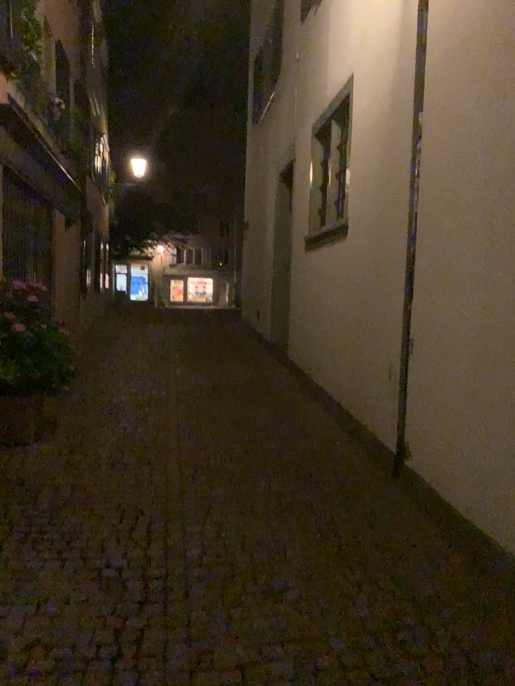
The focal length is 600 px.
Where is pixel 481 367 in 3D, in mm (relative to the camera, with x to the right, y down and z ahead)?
(1124, 123, 3028)

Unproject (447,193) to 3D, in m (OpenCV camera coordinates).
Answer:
(1.09, -0.86, 3.44)

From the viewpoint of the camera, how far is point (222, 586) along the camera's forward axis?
112 inches

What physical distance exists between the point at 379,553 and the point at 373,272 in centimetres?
221

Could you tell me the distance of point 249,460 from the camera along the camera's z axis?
4.53 meters

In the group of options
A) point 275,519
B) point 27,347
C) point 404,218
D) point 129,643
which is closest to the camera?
point 129,643

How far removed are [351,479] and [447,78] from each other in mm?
2614

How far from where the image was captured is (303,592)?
2.79m

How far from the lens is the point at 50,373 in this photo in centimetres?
479

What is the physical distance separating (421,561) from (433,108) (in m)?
2.58

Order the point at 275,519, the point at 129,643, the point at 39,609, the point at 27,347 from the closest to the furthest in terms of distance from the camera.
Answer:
the point at 129,643, the point at 39,609, the point at 275,519, the point at 27,347

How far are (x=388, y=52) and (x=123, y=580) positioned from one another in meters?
3.92

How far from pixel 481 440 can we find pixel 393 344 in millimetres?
1256

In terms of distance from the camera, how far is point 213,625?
8.39 feet

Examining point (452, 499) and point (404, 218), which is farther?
point (404, 218)

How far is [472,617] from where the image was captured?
2.59m

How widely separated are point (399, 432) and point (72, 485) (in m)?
2.20

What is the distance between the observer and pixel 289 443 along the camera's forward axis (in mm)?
4891

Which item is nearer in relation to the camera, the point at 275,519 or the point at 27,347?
the point at 275,519

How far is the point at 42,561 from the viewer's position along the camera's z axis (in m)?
3.00

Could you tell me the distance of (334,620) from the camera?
8.45 feet

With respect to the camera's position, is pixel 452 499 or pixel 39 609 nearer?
pixel 39 609

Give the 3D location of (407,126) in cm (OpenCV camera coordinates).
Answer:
(101, -146, 401)
